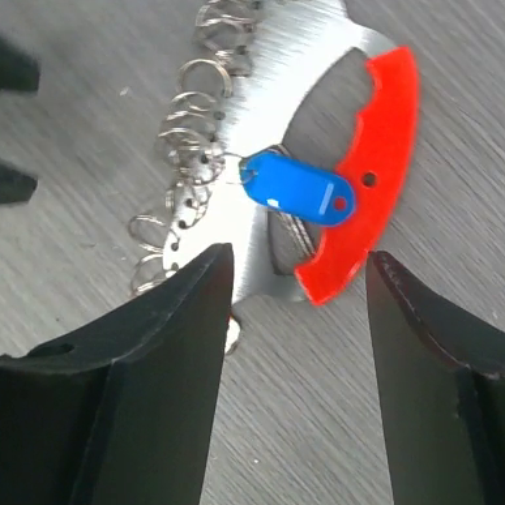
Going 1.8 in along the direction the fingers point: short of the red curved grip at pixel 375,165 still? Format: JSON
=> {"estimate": true}
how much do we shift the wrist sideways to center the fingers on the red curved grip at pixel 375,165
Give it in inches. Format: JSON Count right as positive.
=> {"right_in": 1.3}
